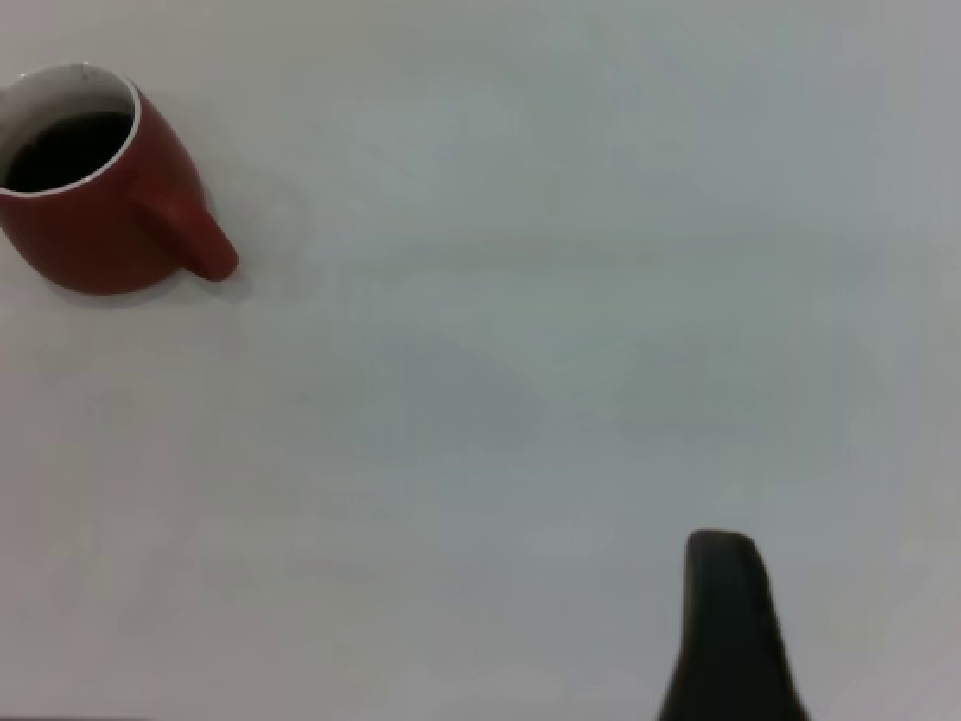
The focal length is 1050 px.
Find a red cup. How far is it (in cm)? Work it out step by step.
Position in the image: (97, 185)
Edge pixels: (96, 68), (126, 292)
Size in the image = sqrt((126 - 96)^2 + (292 - 68)^2) = 226 px
Real size ≈ 11.4 cm
Distance = focal length * real size / size in the image = 1050 * 11.4 / 226 = 53.0 cm
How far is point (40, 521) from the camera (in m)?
0.496
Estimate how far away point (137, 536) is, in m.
0.493
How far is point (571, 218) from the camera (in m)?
0.582
